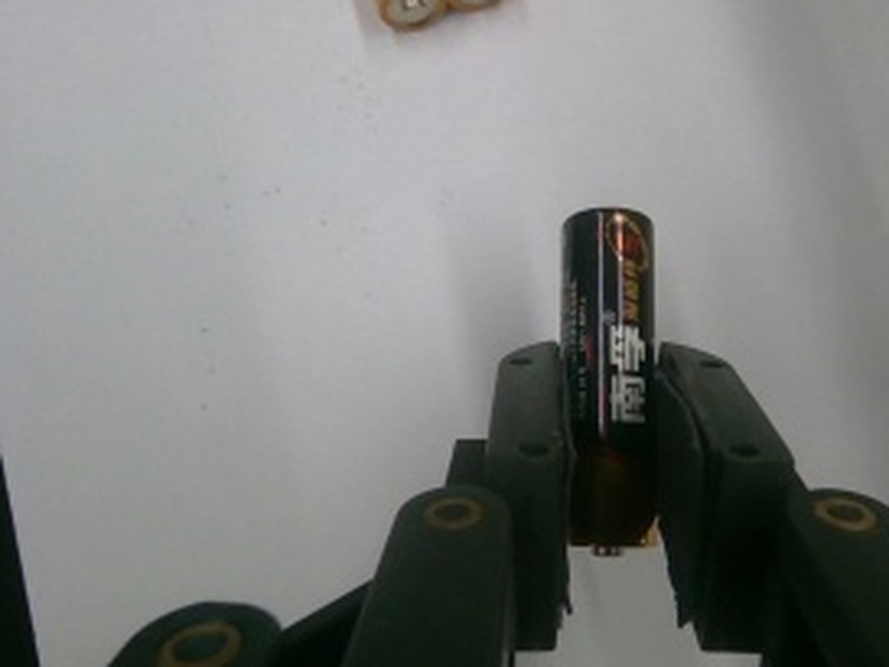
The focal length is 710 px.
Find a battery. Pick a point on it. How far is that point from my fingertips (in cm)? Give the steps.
Where the fingertips would meet: at (608, 428), depth ~ 11.2 cm
Battery: at (607, 232), depth ~ 10.2 cm
Forward = object depth - fingertip depth = 10.2 - 11.2 = -1.0 cm
Right of the fingertips ~ -0.1 cm
Down from the fingertips ~ -2.9 cm
Straight-line distance = sqrt(forward**2 + right**2 + down**2) = sqrt((-1.0)**2 + (-0.1)**2 + (-2.9)**2) = 3.1 cm
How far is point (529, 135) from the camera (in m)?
0.14
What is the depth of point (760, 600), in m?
0.08
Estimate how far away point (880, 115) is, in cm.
14.9
